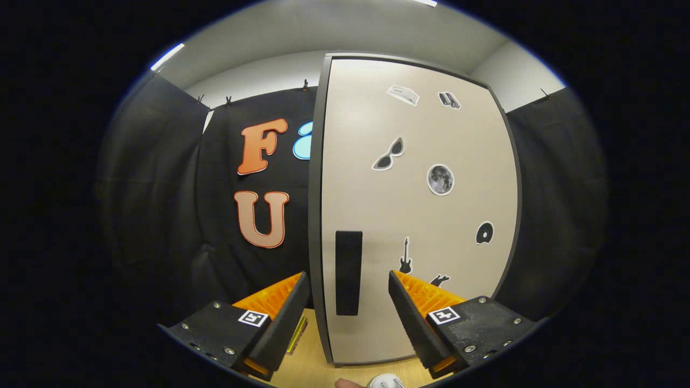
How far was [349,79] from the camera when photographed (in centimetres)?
20.4

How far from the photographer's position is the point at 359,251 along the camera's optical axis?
0.197 meters

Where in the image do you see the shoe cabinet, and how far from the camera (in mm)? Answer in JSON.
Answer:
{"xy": [420, 215], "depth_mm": 203}

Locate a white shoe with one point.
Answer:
[386, 382]

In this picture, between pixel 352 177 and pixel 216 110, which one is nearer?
pixel 352 177

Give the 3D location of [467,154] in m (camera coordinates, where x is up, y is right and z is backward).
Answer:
(0.076, 0.167, -0.203)

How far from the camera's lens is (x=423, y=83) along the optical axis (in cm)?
20.4

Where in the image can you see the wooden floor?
[308, 366]

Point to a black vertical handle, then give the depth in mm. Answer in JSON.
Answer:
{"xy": [347, 272], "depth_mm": 196}

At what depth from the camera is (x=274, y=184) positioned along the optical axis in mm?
670

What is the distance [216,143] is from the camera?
68.8cm

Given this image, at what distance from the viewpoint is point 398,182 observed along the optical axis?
0.203 m

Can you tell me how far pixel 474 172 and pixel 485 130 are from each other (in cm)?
10.0

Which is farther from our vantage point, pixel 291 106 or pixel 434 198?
pixel 291 106

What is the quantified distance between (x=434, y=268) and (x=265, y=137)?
82.3 cm

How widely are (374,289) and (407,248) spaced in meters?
0.078

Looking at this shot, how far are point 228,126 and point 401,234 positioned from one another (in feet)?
3.285

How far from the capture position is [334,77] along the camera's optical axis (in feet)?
0.669

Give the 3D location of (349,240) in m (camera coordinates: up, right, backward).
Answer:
(-0.051, -0.001, -0.199)

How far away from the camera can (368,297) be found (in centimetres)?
20.4
